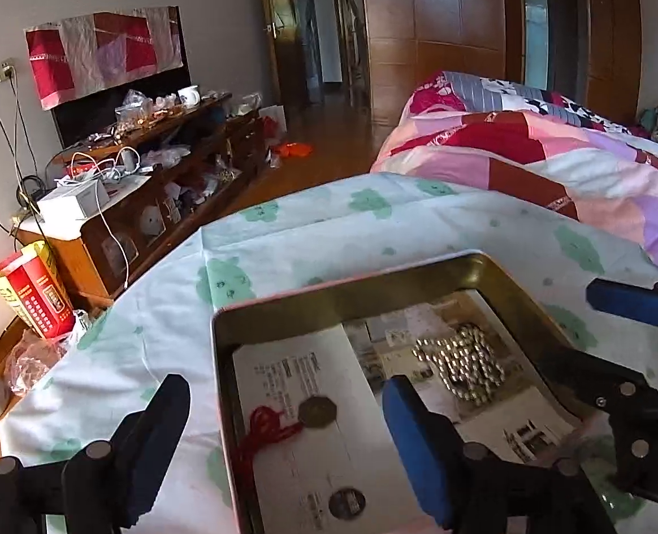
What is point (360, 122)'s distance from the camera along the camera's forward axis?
3.167 metres

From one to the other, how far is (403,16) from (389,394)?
3.104 m

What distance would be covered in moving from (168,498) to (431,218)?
1.090ft

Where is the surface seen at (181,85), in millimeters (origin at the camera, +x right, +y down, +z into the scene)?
(-753, -994, 1564)

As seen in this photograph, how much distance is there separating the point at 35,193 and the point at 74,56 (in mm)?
567

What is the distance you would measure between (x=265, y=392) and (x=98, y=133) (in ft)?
4.767

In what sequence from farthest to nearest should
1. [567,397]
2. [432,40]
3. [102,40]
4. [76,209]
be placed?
[432,40], [102,40], [76,209], [567,397]

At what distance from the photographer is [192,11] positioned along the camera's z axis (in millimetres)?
1613

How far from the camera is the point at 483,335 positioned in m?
0.229

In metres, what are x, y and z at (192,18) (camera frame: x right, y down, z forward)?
(-0.775, -1.571, 1.628)

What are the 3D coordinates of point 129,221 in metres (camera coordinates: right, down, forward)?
(-0.684, -0.168, 1.058)

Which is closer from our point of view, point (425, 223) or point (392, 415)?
point (392, 415)

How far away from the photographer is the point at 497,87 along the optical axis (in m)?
1.330

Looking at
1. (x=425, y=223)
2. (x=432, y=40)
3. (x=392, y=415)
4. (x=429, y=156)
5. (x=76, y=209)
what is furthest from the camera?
(x=432, y=40)

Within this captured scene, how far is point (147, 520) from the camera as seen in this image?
0.124m

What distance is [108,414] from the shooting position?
0.171 metres

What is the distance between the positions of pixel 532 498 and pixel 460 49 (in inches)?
123.32

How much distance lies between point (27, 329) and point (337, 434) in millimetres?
1342

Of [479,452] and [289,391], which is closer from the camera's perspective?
[479,452]

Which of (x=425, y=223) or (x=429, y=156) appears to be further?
(x=429, y=156)

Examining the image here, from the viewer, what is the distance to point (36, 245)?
0.907 meters

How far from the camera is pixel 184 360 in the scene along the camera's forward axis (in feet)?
0.710

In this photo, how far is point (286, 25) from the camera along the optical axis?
9.309 feet
